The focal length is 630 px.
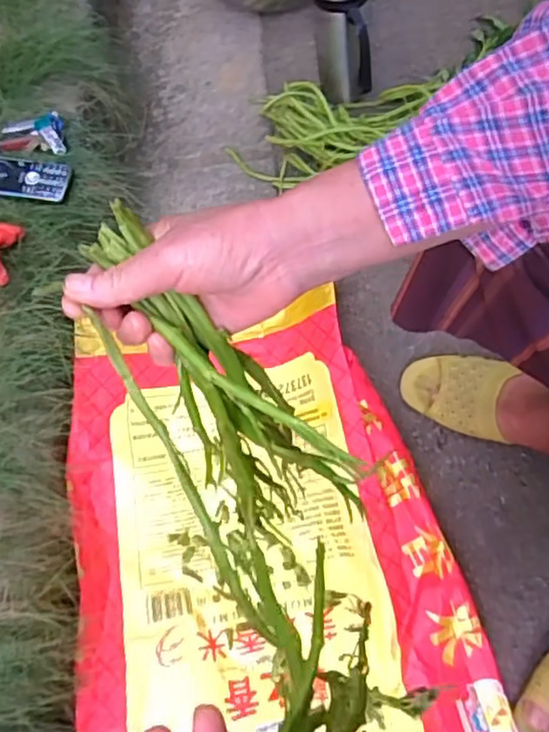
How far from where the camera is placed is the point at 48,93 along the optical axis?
2.770 feet

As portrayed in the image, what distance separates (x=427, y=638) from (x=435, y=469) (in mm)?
176

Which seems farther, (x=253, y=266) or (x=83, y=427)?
(x=83, y=427)

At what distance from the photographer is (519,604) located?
713 mm

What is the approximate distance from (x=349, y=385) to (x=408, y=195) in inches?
16.21

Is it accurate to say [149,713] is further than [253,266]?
Yes

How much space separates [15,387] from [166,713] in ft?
1.18

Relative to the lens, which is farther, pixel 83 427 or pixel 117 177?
pixel 117 177

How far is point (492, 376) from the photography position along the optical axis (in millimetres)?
747

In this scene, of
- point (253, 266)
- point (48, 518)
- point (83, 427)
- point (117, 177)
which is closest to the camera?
point (253, 266)

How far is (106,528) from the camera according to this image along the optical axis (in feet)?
2.50

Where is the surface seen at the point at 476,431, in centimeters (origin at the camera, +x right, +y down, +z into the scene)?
(23.3, 6.6, 73.2)

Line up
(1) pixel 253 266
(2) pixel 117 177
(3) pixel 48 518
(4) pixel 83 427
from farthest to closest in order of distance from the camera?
(2) pixel 117 177 → (4) pixel 83 427 → (3) pixel 48 518 → (1) pixel 253 266

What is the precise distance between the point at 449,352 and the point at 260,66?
1.955 ft

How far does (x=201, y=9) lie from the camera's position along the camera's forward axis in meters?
1.08

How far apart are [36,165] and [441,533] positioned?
660mm

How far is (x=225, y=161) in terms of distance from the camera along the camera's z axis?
0.95 m

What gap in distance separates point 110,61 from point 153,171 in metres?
0.17

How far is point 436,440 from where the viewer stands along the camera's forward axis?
0.77 meters

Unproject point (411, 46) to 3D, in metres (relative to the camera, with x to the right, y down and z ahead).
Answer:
(0.233, -0.548, 0.980)

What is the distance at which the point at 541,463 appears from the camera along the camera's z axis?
29.55 inches

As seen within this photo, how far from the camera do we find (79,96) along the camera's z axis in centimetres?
86.9

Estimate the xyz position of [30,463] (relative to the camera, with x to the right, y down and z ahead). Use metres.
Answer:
(-0.245, 0.088, 0.676)
